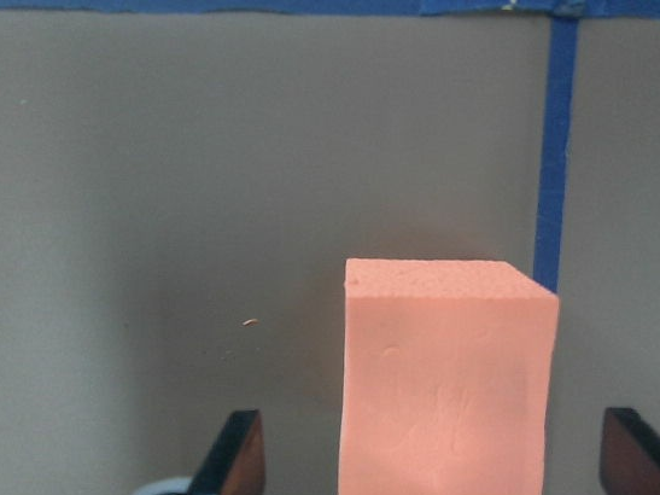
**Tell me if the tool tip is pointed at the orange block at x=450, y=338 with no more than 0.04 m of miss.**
yes

